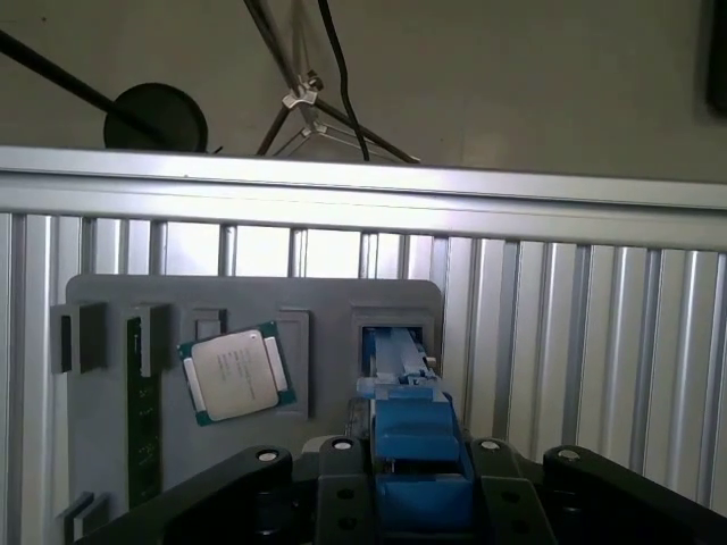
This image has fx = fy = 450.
The real-world distance between point (332, 421) and the silver lid near (237, 372) is approximately 5.8 cm.
The distance between the lens and point (135, 454) is 22.7 cm.
The distance separating the narrow green memory stick near (143, 419) and point (434, 135) is roughly 94.0 cm.
The silver lid near (237, 372) is at a depth of 23.4 cm.
Of point (297, 470) and point (163, 120), the shallower in depth is point (297, 470).
